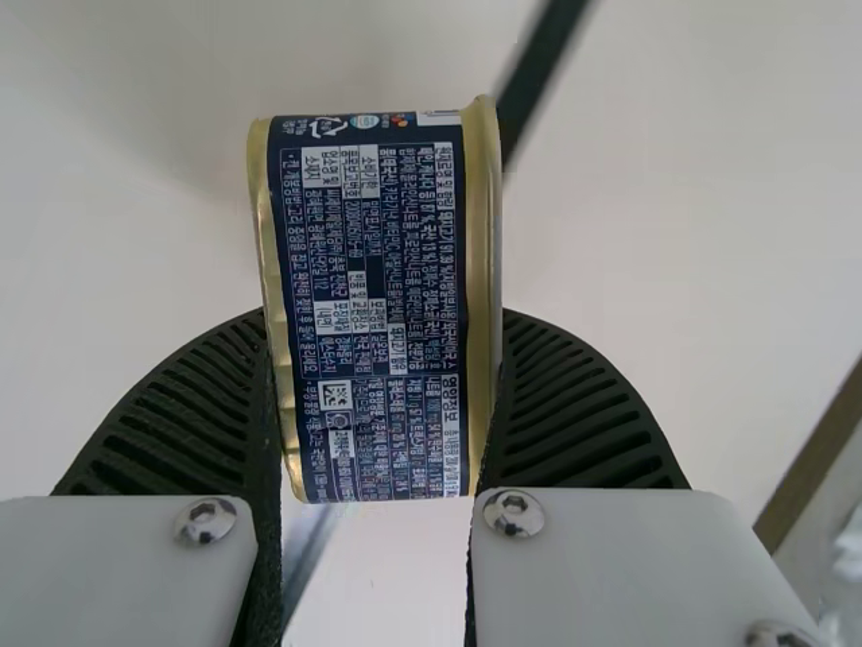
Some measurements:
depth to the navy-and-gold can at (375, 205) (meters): 0.096
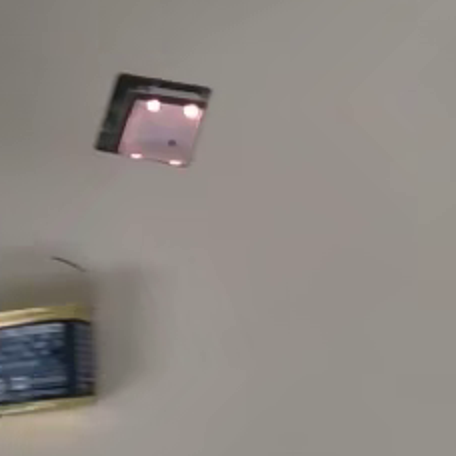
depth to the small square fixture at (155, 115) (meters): 0.471
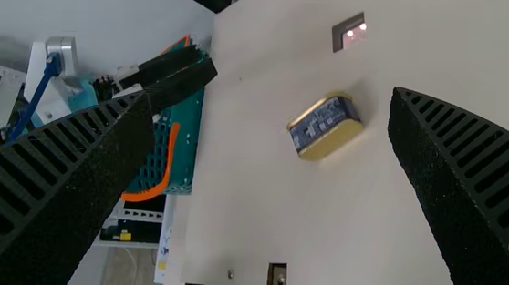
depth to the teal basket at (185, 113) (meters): 0.767
